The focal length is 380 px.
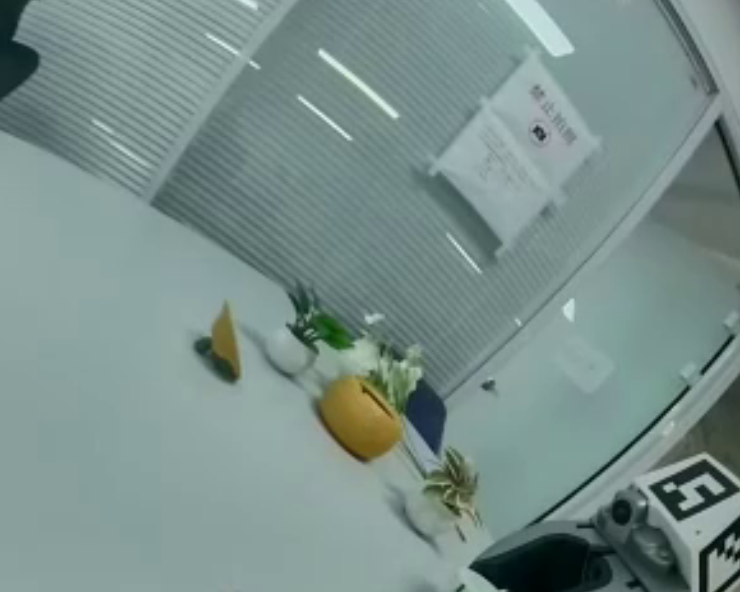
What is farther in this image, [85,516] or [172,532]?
[172,532]

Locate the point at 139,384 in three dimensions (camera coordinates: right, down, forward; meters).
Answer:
(-0.142, 0.050, 0.210)

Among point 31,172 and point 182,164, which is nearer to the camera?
point 31,172

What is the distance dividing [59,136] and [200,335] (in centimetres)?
95.7

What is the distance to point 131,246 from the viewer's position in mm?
425

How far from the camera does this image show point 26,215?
0.287 meters

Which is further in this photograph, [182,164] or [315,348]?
[182,164]

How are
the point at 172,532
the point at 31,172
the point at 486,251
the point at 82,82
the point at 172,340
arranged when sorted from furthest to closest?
the point at 486,251 > the point at 82,82 > the point at 31,172 > the point at 172,340 > the point at 172,532

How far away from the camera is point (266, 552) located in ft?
0.574

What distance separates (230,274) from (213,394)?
44.8cm

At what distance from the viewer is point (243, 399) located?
31.1 cm

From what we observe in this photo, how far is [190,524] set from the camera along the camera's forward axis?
0.148m

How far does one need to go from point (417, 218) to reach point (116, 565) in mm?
1156

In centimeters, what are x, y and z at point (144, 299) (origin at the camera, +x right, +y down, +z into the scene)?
(-20.3, -0.7, 32.4)

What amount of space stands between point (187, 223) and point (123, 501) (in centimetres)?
101.5

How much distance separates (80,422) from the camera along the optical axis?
143mm

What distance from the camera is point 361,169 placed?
1117 millimetres

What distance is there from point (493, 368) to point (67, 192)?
4.200ft

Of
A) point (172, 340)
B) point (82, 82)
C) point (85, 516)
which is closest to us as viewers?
point (85, 516)

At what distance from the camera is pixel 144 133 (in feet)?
3.056

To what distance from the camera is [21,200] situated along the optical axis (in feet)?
1.012

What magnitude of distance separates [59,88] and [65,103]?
48mm

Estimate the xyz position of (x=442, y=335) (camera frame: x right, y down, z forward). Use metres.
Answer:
(0.228, 0.118, 1.301)
